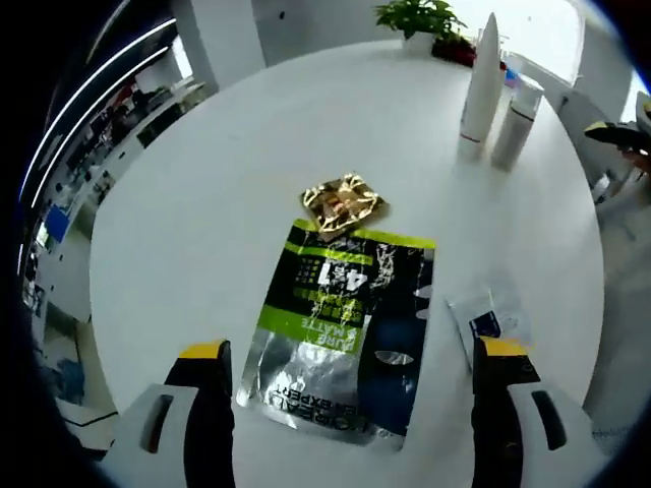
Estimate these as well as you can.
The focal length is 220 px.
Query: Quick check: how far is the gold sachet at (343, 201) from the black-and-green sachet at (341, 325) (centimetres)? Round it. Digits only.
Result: 11
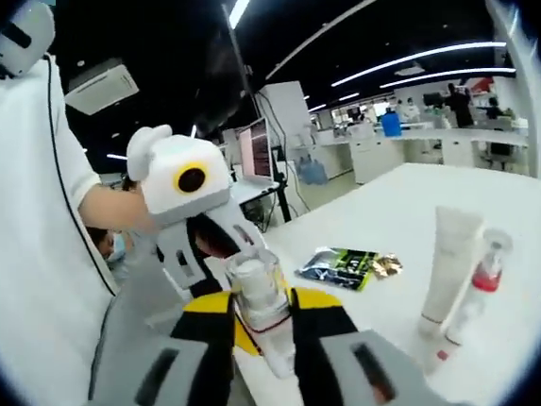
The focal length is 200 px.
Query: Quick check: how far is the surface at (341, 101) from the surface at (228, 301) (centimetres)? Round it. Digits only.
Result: 607
